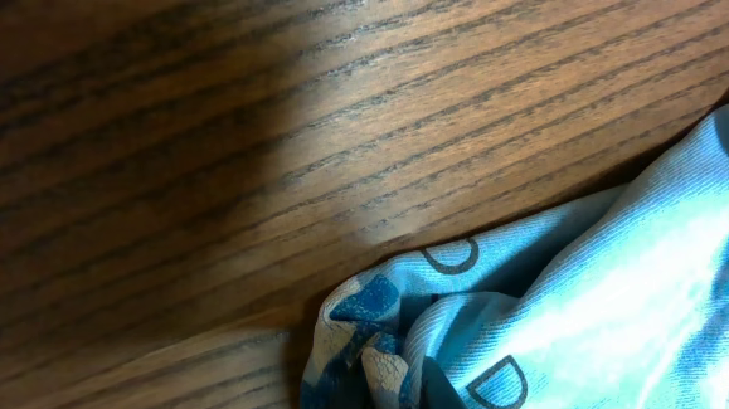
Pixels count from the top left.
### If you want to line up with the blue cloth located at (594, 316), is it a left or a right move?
Right.

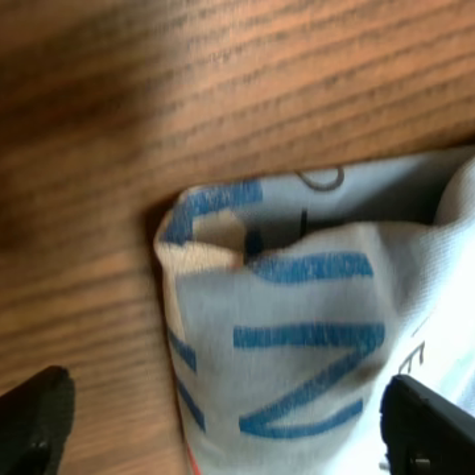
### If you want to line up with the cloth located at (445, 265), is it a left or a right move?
Right.

